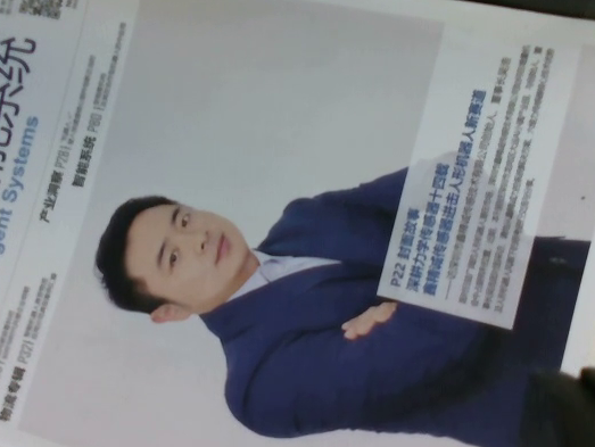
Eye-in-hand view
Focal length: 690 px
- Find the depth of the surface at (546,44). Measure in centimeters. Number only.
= 26.3
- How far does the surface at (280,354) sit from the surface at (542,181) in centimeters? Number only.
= 12.0
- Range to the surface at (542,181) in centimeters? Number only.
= 25.8
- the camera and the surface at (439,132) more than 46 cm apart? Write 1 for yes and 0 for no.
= 0
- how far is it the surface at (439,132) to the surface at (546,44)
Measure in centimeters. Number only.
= 5.0
